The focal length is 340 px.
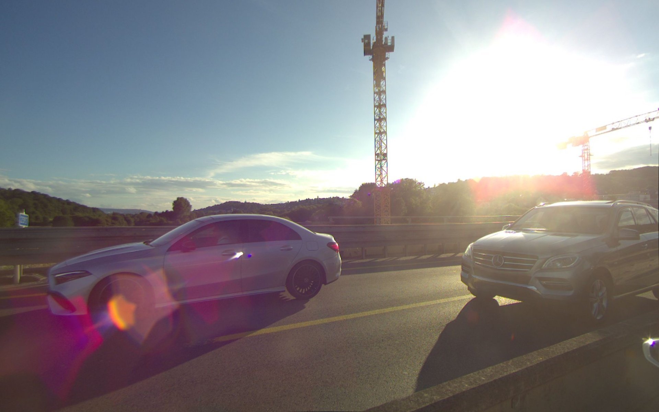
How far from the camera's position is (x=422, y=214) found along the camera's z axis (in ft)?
47.6

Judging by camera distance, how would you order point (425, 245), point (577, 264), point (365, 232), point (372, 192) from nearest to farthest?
1. point (577, 264)
2. point (365, 232)
3. point (425, 245)
4. point (372, 192)

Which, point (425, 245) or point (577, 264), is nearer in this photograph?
point (577, 264)

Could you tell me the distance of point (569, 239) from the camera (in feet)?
17.1

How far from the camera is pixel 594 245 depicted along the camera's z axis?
5.16 meters

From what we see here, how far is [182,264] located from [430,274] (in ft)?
18.6

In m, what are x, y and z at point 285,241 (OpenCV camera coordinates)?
(-0.79, 0.54, 5.75)

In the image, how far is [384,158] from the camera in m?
63.6

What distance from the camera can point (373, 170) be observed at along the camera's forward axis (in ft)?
210

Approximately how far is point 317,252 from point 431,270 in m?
4.06

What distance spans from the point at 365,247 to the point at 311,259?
117 centimetres

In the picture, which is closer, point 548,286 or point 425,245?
point 548,286

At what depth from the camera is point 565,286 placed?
5277mm

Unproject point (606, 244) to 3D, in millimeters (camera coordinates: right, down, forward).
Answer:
(4107, 524, 5051)

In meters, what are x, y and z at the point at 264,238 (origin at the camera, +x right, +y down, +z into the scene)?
(-1.17, 0.50, 5.85)

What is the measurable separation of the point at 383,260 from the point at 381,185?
174ft

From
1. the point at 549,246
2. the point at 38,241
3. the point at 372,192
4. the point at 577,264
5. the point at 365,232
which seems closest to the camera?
the point at 577,264

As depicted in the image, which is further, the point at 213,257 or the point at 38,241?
the point at 38,241

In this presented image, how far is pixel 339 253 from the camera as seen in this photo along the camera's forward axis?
6139 millimetres

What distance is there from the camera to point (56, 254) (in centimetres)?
730

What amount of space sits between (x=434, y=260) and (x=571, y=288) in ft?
18.6

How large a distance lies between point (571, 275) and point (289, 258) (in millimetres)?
4356

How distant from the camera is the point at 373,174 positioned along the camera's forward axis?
6409 cm
